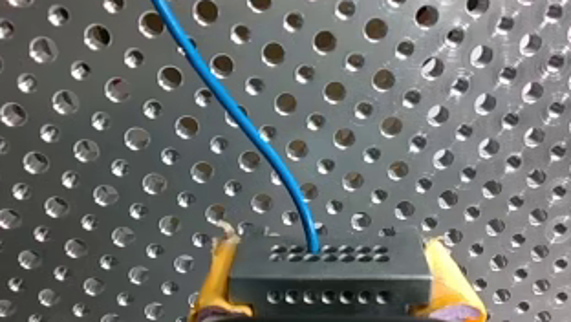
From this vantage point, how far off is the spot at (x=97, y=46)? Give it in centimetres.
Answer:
approximately 20.9 cm
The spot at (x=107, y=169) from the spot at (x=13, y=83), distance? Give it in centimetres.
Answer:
approximately 4.5 cm
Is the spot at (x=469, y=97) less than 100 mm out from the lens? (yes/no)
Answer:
no
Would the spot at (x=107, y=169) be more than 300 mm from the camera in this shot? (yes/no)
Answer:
no
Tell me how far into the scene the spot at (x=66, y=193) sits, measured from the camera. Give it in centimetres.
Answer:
approximately 22.8 cm
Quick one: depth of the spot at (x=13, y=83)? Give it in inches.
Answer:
approximately 8.3 in
